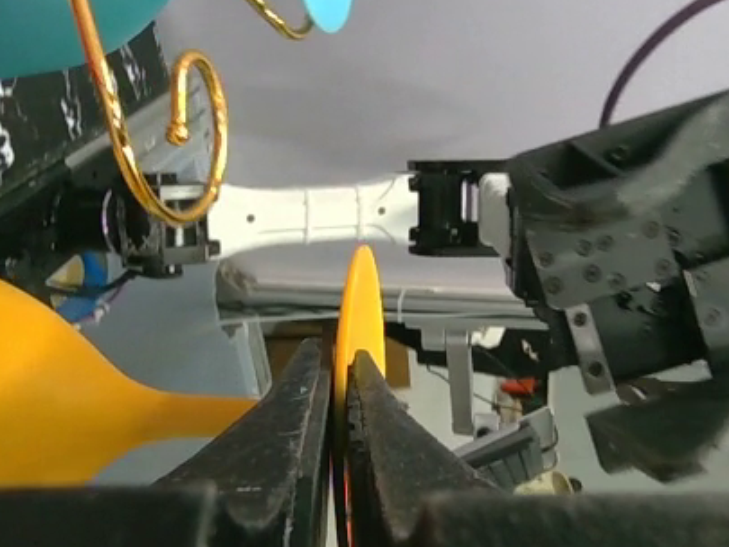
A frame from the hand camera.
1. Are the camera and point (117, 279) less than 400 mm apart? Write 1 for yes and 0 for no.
0
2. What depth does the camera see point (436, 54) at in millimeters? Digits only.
756
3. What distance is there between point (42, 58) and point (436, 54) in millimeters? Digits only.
538
